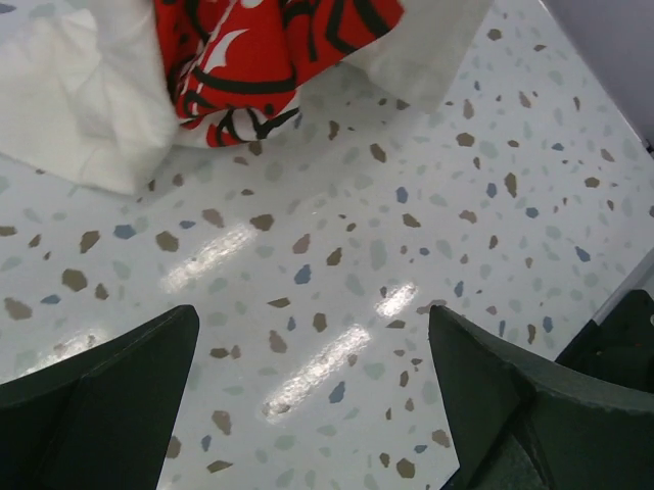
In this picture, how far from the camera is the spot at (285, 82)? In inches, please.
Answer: Roughly 9 inches
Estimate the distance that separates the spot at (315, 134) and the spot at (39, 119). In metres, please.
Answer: Roughly 0.22 metres
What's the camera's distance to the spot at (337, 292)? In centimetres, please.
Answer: Roughly 35 centimetres
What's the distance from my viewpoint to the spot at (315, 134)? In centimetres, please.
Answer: Roughly 36 centimetres
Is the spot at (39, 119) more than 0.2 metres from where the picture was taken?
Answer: Yes
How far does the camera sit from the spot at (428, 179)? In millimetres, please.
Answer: Roughly 386 millimetres
